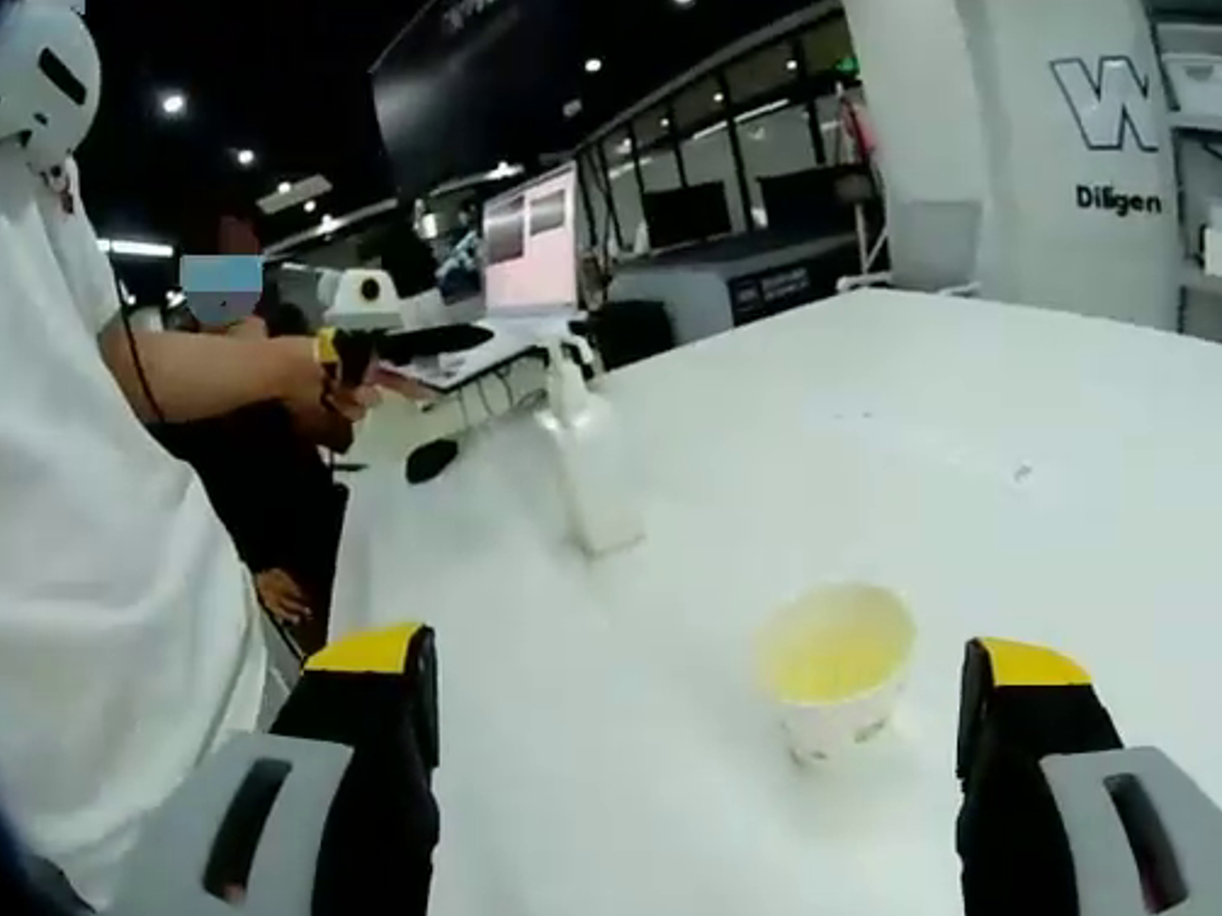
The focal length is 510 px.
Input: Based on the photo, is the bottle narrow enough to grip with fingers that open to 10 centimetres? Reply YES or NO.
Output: YES
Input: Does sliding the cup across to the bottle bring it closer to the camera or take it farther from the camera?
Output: Farther
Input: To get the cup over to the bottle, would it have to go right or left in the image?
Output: Left
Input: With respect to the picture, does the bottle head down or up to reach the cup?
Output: Down
